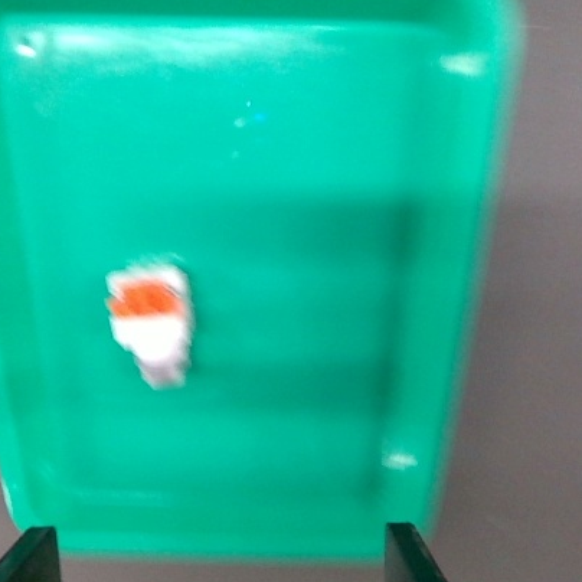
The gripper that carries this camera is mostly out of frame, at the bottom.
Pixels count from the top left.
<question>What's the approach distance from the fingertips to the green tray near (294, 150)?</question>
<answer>14 cm</answer>
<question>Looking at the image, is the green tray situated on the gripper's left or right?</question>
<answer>Right</answer>
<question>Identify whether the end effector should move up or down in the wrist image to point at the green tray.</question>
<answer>Up</answer>
